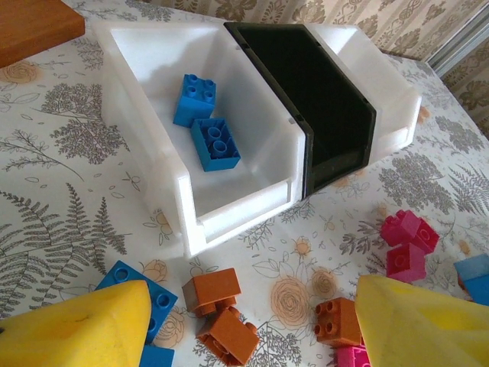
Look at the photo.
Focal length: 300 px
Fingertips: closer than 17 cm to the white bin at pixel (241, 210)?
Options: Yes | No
Yes

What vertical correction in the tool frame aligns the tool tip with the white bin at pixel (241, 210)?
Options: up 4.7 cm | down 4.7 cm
down 4.7 cm

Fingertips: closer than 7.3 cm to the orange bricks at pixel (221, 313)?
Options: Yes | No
No

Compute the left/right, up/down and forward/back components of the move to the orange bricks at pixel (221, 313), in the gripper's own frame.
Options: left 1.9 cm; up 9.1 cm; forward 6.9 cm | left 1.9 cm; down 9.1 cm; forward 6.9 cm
left 1.9 cm; down 9.1 cm; forward 6.9 cm

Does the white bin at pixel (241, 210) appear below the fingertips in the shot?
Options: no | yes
no

